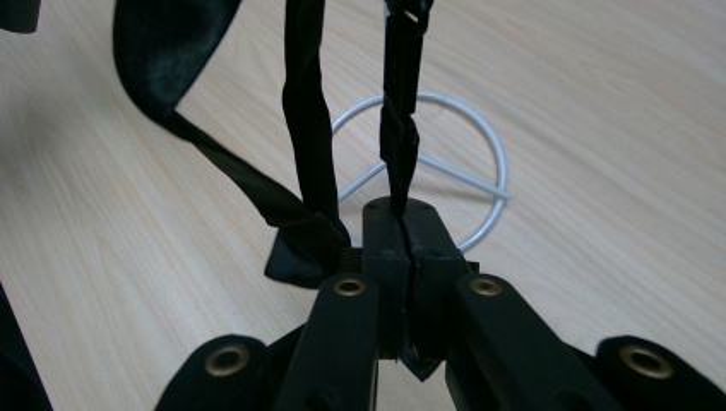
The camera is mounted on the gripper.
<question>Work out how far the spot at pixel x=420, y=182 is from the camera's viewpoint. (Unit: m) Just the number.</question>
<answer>0.263</answer>
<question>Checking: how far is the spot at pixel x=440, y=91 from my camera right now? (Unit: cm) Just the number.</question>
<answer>29.3</answer>
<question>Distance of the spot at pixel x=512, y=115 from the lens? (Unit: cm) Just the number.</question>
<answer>27.8</answer>
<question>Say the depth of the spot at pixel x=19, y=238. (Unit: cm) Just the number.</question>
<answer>27.3</answer>
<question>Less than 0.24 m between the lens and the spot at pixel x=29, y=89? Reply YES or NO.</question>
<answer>NO</answer>
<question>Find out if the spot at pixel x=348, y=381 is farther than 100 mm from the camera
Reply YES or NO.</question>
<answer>NO</answer>
